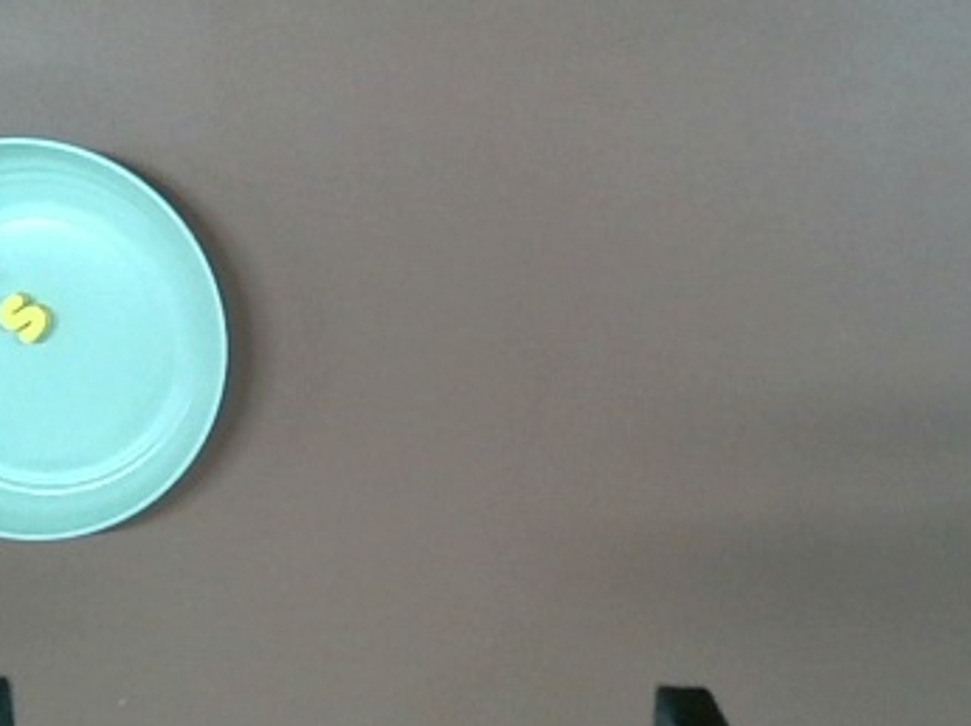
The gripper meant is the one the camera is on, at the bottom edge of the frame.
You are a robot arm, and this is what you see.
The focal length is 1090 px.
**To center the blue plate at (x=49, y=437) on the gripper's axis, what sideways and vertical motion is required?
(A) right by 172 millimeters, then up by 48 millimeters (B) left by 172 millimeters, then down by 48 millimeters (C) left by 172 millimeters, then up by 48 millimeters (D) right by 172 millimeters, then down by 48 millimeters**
B

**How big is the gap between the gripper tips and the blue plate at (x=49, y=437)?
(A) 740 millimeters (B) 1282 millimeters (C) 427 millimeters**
C

